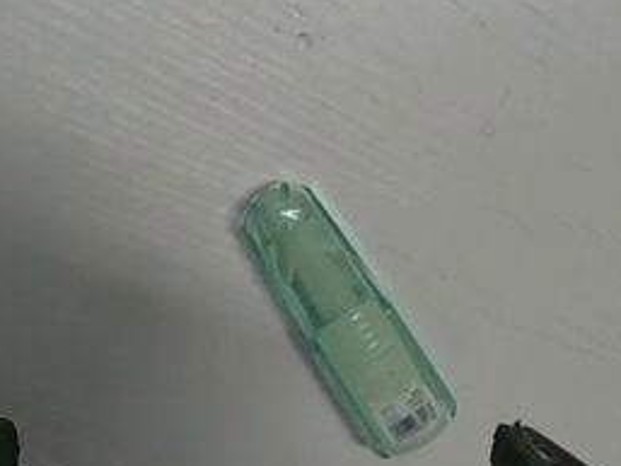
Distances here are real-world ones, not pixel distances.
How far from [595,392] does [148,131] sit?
0.15m

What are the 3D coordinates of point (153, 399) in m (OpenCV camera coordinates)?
(-0.042, 0.045, 0.251)

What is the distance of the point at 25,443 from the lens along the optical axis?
247mm

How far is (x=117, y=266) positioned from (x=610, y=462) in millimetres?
165

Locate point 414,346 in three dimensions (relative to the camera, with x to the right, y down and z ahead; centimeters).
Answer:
(2.8, 3.1, 25.9)

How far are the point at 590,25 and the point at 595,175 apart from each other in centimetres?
3.9

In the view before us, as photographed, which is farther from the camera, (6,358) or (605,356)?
(605,356)

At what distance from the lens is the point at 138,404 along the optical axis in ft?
0.82

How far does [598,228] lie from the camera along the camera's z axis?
265 mm

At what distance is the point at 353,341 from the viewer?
0.826 ft

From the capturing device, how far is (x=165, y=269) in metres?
0.24

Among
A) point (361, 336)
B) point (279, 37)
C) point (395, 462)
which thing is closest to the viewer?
point (279, 37)

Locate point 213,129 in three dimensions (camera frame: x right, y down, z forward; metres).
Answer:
(-0.023, -0.025, 0.233)

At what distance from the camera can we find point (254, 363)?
255mm

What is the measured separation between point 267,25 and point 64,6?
47 mm

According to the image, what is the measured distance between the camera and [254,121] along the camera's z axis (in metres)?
0.23

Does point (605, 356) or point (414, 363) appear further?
point (605, 356)

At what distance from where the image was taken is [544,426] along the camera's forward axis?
282 mm

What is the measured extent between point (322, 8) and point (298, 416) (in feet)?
0.36

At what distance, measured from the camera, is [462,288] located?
26.1 centimetres

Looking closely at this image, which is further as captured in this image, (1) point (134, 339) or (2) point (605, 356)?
(2) point (605, 356)

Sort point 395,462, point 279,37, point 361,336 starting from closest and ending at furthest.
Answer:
point 279,37 → point 361,336 → point 395,462
